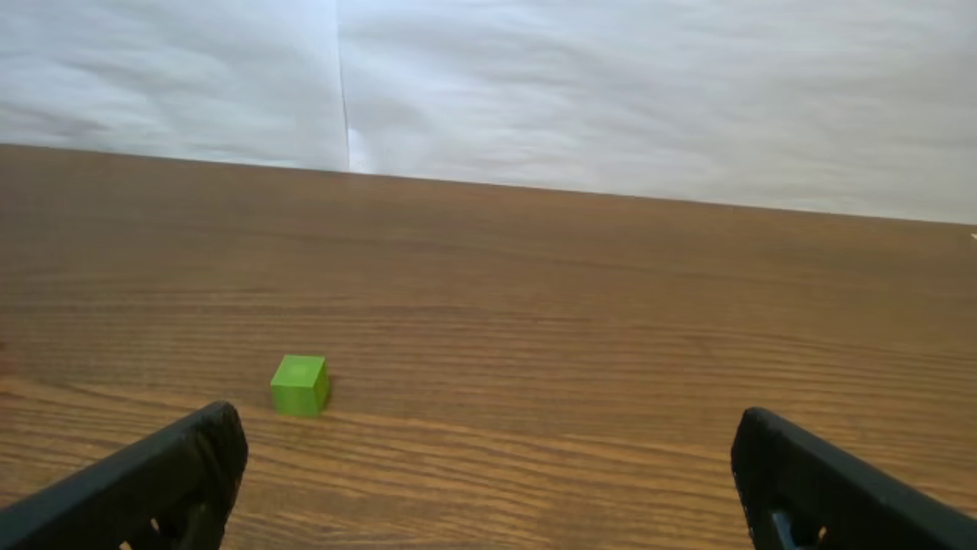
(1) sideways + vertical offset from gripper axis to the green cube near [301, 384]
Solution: Move the gripper 11.6 centimeters to the left and 12.6 centimeters down.
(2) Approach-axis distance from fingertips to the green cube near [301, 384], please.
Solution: Something like 16.3 centimeters.
